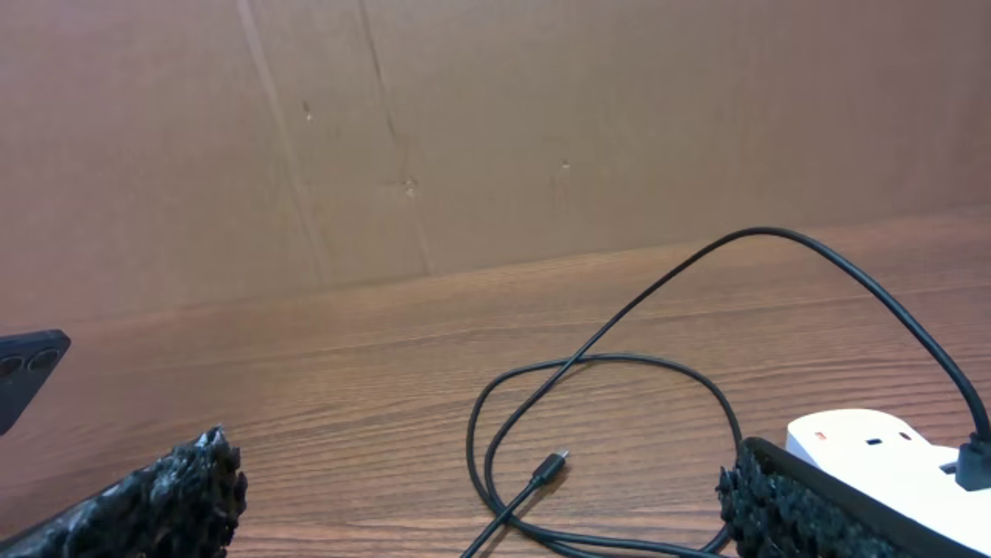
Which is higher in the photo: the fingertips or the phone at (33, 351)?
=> the phone at (33, 351)
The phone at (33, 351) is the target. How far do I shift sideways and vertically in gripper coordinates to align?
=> left by 23.0cm, down by 6.6cm
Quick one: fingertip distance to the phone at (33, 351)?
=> 27.6cm
